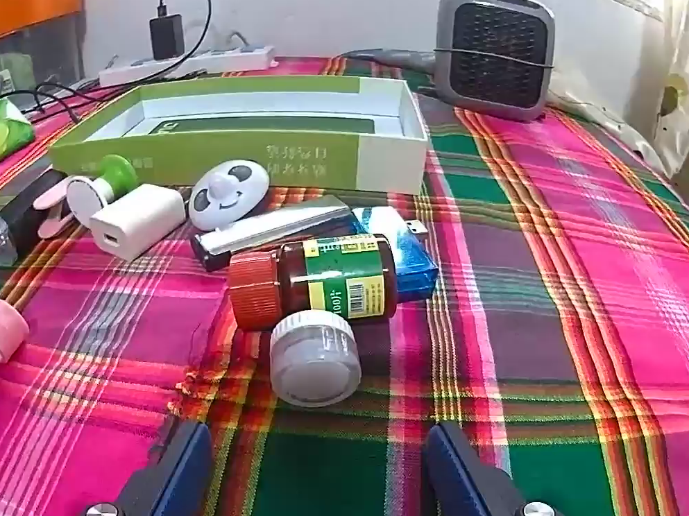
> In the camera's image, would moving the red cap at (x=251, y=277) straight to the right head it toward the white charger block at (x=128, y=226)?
no
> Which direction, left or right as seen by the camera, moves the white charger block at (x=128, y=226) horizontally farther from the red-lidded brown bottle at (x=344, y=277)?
left
